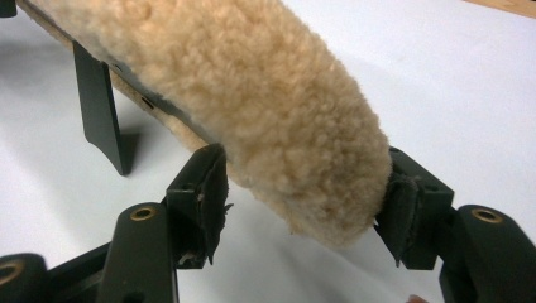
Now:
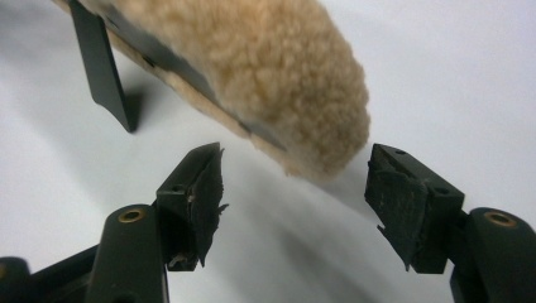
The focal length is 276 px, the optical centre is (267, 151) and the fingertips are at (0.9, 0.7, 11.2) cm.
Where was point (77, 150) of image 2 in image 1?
[64, 192]
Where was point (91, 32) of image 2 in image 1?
[93, 73]
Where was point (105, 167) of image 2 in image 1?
[93, 212]
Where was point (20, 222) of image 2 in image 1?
out of view
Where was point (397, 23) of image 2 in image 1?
[403, 71]
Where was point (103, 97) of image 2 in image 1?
[96, 137]
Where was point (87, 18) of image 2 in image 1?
[91, 61]
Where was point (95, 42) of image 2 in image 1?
[96, 84]
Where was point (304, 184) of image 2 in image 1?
[308, 241]
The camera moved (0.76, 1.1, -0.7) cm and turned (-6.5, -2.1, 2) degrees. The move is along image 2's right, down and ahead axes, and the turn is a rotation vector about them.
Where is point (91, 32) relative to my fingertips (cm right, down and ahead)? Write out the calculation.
Same point in image 1: (93, 73)
Lens distortion: small, but the parallax is too slight for a reliable depth
Depth ≈ 15.0 cm
Right of the camera ≈ -9.7 cm
Down from the camera ≈ -6.6 cm
From the fingertips = (right, down, depth) − fingertips = (-9.7, -6.6, 15.0) − (0.9, 0.7, 11.2) = (-10.6, -7.3, 3.8) cm
Between the fingers? no
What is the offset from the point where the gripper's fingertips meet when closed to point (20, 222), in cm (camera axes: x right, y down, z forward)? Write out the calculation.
Same point in image 1: out of view, so can't triangulate
Depth ≈ 15.5 cm
Right of the camera ≈ -14.0 cm
Down from the camera ≈ 4.1 cm
From the fingertips = (right, down, depth) − fingertips = (-14.0, 4.1, 15.5) − (0.9, 0.7, 11.2) = (-14.9, 3.4, 4.3) cm
Between the fingers? no
